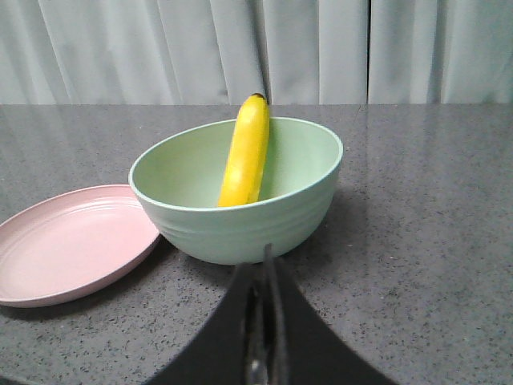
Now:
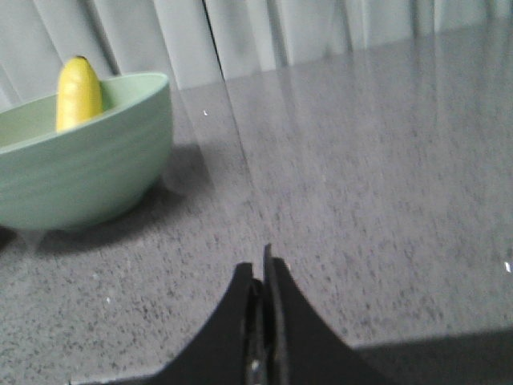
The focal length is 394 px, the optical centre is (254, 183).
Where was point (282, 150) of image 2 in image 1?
[432, 229]
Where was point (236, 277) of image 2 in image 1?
on the gripper
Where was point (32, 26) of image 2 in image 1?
[202, 21]
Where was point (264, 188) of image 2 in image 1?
[412, 277]
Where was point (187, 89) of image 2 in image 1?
[328, 105]
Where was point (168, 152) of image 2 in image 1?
[325, 213]
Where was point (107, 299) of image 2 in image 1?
hidden
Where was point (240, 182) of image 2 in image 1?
[386, 258]
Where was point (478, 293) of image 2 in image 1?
out of view
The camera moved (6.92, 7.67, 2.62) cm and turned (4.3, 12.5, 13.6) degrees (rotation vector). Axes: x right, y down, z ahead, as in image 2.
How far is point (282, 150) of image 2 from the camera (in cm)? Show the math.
Same point in image 1: (432, 229)
Lens distortion: small
With the camera's turn undone = (432, 229) rotated by (-4.3, -12.5, -13.6) degrees = (347, 224)
Parallax in y = 224 - 150 = 74 px
Pixels from centre = 224 - 183 = 41 px
Depth = (focal length * move down - pixels from centre * move ahead) / parallax = (394 * 7.67 - 41 * 2.62) / 74 = (3021.98 - 107.42) / 74 = 2914.56 / 74 = 39.4 cm
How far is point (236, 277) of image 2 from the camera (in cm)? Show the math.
Same point in image 1: it moves with the camera, so can't triangulate
Depth ≈ 10.1 cm
